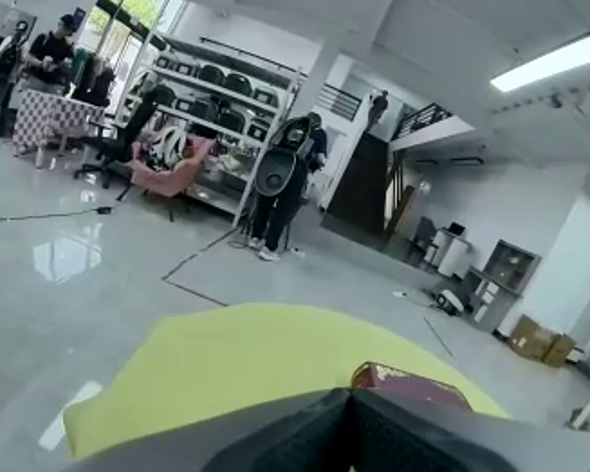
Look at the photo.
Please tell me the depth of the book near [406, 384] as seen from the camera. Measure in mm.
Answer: The distance between the lens and the book near [406, 384] is 284 millimeters.
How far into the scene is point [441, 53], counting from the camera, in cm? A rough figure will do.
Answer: The estimated depth of point [441, 53] from the camera is 251 centimeters.
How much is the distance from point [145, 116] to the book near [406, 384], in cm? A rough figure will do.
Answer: From point [145, 116] to the book near [406, 384] it is 337 centimeters.
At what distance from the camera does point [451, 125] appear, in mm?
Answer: From the lens, point [451, 125] is about 4096 millimeters away.
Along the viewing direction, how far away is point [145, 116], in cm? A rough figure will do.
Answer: The depth of point [145, 116] is 275 centimeters.
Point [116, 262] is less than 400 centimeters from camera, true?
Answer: Yes
